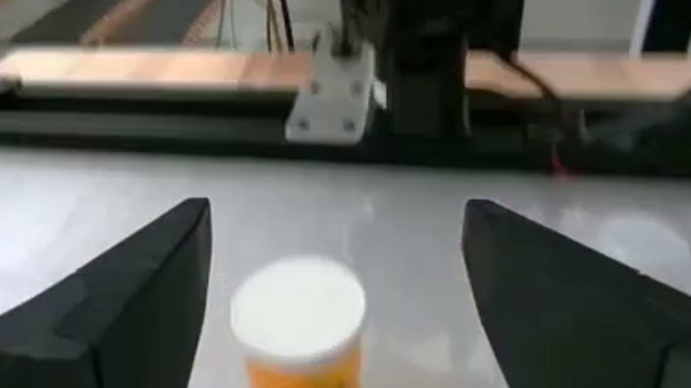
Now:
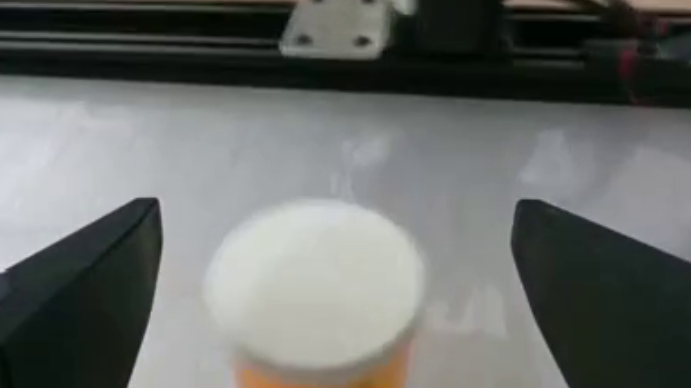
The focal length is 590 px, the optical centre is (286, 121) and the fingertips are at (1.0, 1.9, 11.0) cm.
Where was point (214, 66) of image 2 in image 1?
[231, 144]
